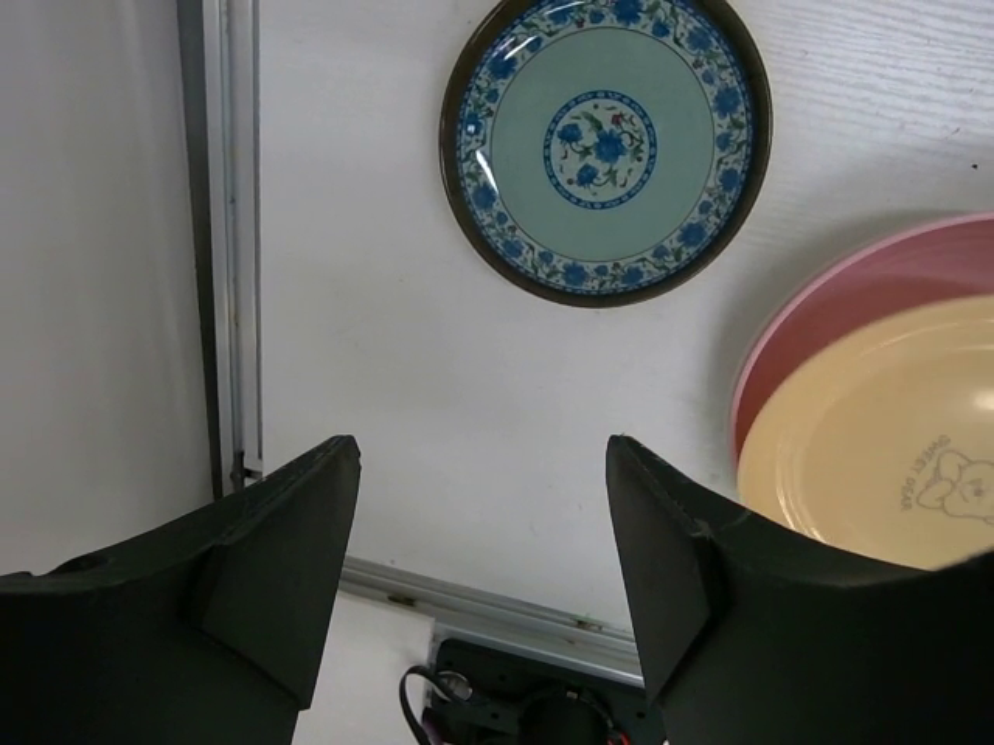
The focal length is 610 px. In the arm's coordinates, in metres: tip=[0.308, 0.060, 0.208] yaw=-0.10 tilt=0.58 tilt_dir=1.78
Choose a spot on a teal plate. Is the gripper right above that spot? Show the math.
Teal plate: at (606, 148)
Where the gripper would land: (556, 303)
Offset right in the image ≈ 0.021 m
Offset up in the image ≈ 0.072 m
Image right, in the arm's axes = (cos(yaw), sin(yaw)) = (cos(-0.10), sin(-0.10)) = (0.995, -0.100)
Image up, in the arm's axes = (-sin(yaw), cos(yaw)) = (0.100, 0.995)
Move = offset right × image right + offset up × image up = 0.021 × (0.995, -0.100) + 0.072 × (0.100, 0.995) = (0.028, 0.070) m
Target = tip + move = (0.308, 0.060) + (0.028, 0.070) = (0.336, 0.130) m
Distance to move = √(0.028² + 0.070²) = 0.075 m
Lined up (within 0.02 m)? 0.075 ≥ 0.02, so no
